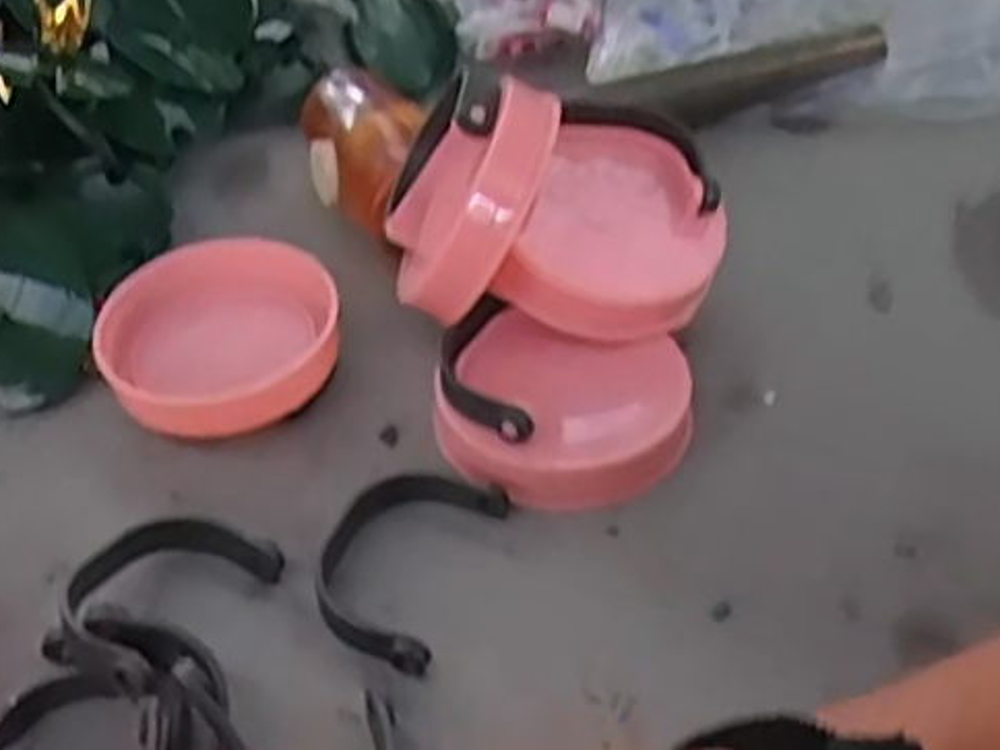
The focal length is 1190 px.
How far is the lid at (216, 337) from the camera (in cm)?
48.3
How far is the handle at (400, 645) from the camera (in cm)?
41.3
